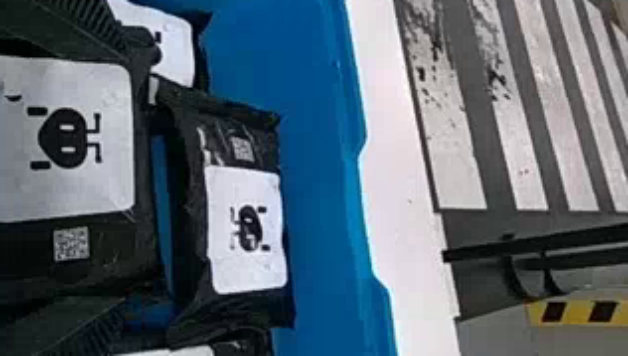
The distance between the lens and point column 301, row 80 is 28.5 cm.
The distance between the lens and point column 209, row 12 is 28.2 cm.
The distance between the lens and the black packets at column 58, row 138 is 16.7 cm.
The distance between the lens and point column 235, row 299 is 22.0 cm.
